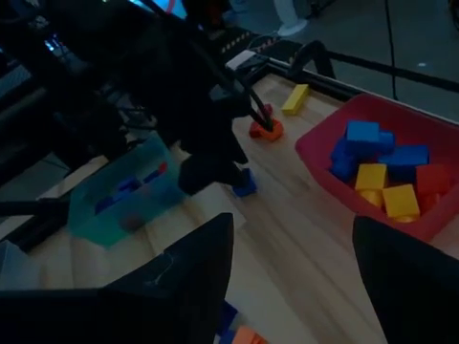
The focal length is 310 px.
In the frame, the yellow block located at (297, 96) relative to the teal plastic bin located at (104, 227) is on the right.
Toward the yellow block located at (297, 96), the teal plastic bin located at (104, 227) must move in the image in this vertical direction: up.
